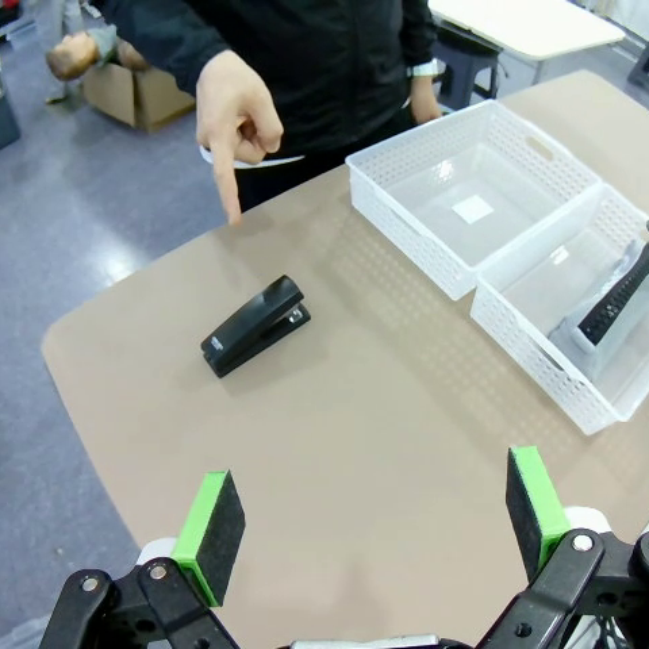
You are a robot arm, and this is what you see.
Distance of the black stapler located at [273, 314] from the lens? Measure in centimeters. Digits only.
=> 48
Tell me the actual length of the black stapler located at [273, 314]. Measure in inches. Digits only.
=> 4
